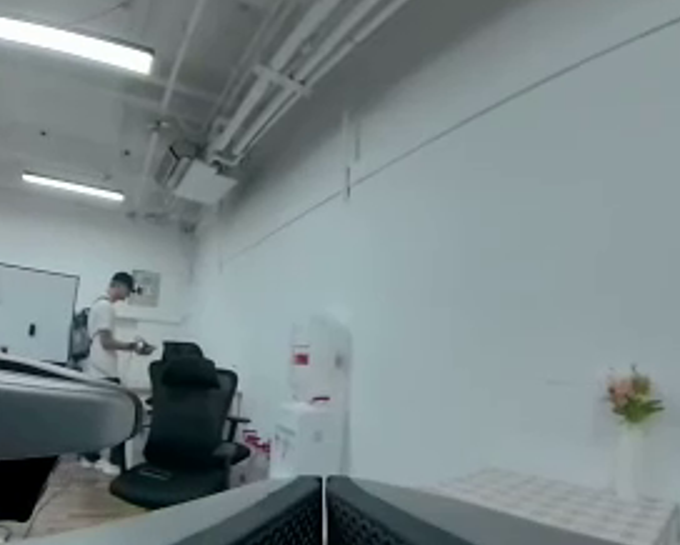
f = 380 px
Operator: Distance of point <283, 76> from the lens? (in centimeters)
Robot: Approximately 207.9 cm.
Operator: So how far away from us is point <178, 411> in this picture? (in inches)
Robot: I'd estimate 75.7 in.
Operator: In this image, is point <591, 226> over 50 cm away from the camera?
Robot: yep
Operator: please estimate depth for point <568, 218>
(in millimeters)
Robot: Its depth is about 1115 mm.
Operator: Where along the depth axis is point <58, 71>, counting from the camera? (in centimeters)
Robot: Depth: 279.1 cm.
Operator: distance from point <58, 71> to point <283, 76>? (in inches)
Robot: About 97.0 in.
